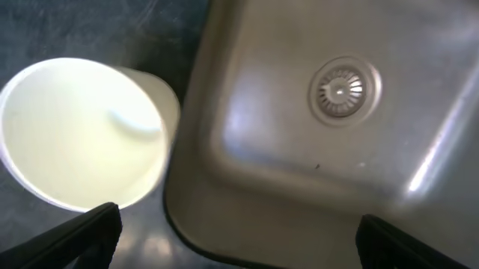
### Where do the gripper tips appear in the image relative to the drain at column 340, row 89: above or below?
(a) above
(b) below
b

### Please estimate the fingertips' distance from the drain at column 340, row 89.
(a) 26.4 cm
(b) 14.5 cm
b

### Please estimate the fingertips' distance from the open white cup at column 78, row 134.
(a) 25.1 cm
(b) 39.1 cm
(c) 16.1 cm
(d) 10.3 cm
d

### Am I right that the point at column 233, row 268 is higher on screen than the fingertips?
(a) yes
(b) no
b

